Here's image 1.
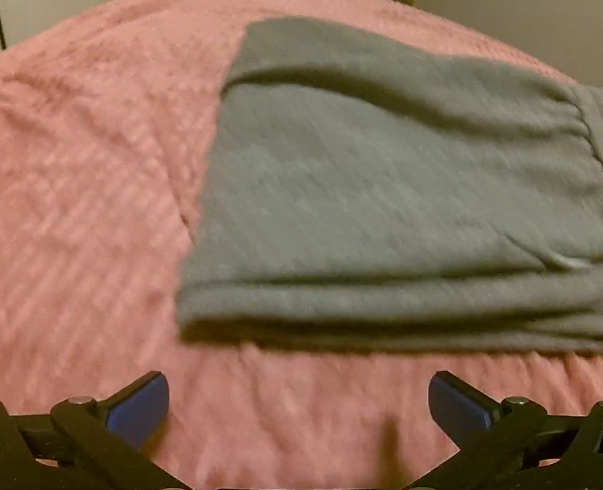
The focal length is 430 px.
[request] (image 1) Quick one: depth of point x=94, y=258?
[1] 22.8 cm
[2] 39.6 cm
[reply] [1] 22.8 cm
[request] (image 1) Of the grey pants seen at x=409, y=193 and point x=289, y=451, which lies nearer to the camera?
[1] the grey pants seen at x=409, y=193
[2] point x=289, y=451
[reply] [2] point x=289, y=451
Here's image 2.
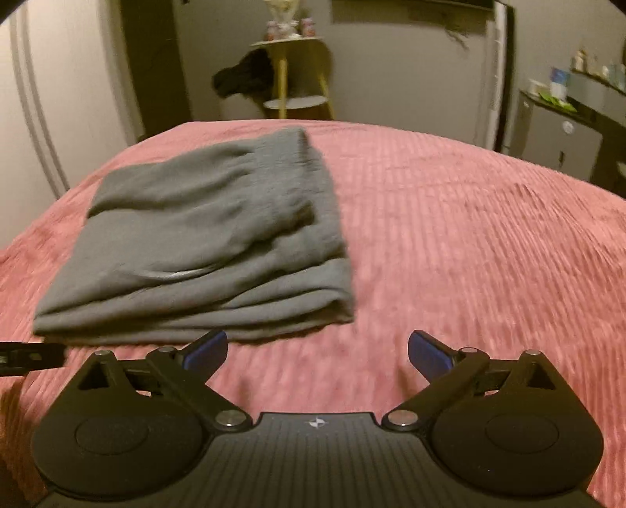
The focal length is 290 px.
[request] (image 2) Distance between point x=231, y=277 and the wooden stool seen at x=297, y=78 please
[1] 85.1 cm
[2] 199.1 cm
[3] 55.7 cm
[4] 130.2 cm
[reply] [2] 199.1 cm
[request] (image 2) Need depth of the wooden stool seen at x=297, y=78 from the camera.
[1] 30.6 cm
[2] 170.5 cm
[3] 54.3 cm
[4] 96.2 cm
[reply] [2] 170.5 cm
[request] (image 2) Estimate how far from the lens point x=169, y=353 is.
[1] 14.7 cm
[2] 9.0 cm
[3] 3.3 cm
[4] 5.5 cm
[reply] [2] 9.0 cm
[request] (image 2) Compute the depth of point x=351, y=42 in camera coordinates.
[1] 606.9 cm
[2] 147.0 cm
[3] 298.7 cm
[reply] [2] 147.0 cm
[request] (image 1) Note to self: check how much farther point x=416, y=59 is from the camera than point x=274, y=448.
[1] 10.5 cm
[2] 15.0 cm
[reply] [1] 10.5 cm
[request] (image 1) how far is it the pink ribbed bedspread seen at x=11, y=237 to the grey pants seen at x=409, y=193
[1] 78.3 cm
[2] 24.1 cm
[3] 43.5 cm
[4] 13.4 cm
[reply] [2] 24.1 cm
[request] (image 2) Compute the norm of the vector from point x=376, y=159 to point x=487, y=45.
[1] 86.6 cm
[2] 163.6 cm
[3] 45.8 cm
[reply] [2] 163.6 cm
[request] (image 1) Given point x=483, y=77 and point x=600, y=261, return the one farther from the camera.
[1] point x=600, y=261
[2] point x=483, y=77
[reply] [2] point x=483, y=77
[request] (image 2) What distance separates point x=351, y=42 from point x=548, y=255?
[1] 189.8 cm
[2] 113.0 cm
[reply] [1] 189.8 cm
